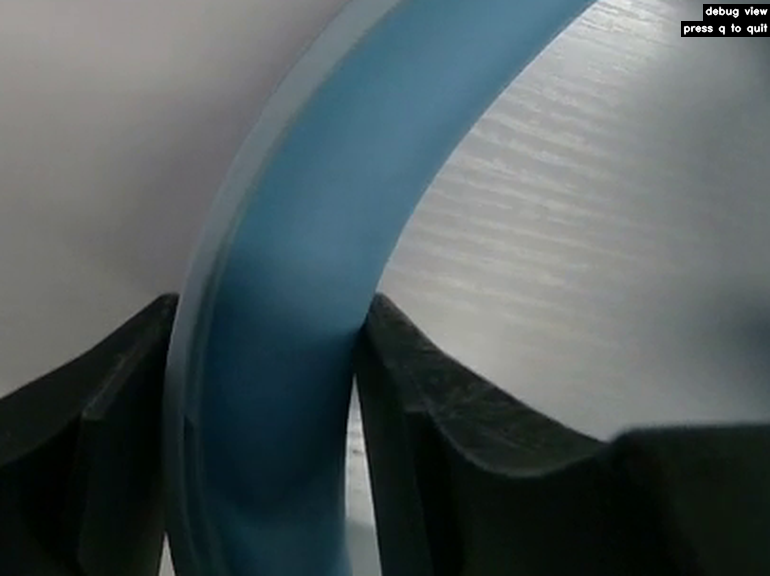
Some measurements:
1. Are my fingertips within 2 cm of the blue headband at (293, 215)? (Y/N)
N
